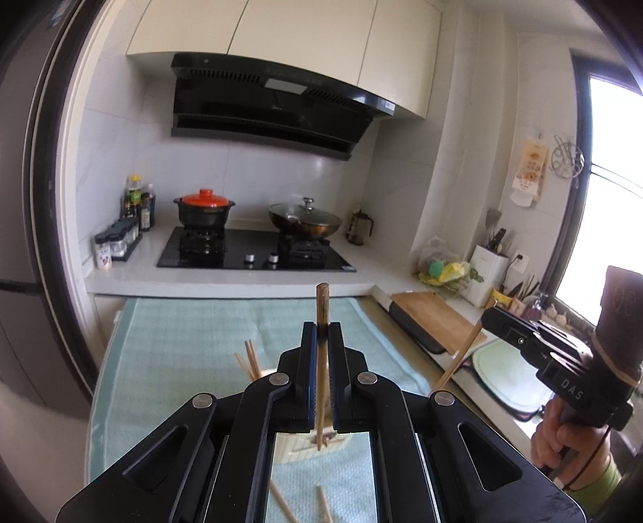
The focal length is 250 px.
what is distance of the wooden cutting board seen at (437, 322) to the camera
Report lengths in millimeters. 715 mm
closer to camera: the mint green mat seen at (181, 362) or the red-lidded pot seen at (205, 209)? The mint green mat
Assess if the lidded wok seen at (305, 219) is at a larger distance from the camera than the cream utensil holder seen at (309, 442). Yes
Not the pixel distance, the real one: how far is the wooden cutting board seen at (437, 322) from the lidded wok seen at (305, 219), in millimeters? 599 mm
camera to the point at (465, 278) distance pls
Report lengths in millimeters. 948 mm
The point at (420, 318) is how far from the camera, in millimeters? 727 mm
